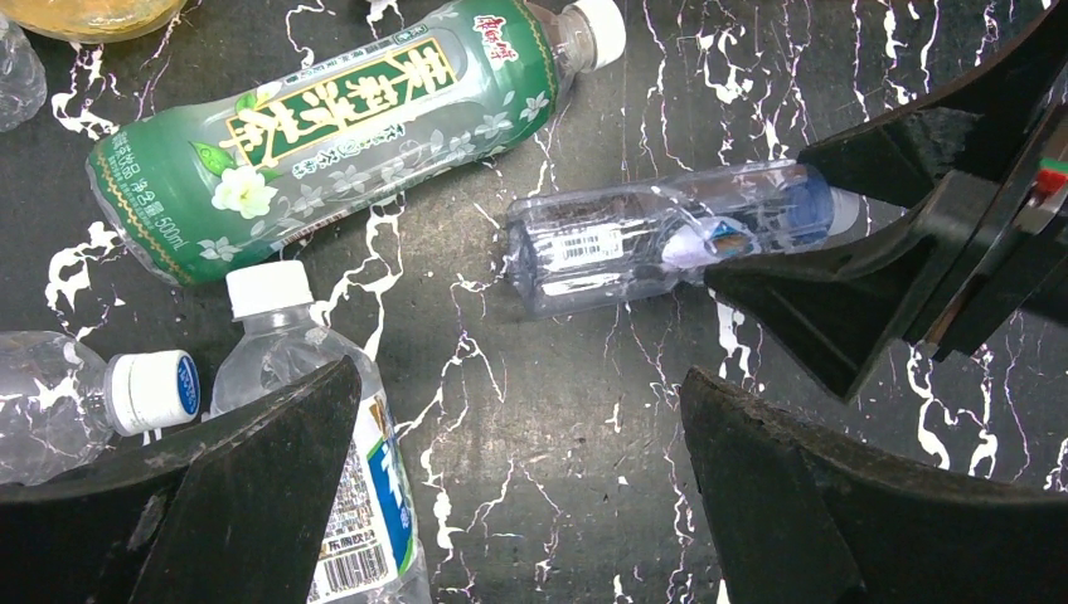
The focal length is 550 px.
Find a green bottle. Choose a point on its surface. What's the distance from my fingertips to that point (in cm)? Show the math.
Where the fingertips would meet: pixel (516, 376), depth ≈ 14.9 cm
Green bottle: pixel (228, 175), depth ≈ 19.6 cm
Forward = object depth − fingertip depth = 19.6 − 14.9 = 4.7 cm
Right of the fingertips ≈ -10.5 cm
Down from the fingertips ≈ -6.7 cm
Straight-line distance = √(forward² + right² + down²) = √(4.7² + (-10.5)² + (-6.7)²) = 13.3 cm
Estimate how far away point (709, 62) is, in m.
0.304
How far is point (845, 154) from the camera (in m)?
0.257
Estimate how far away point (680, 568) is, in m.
0.305
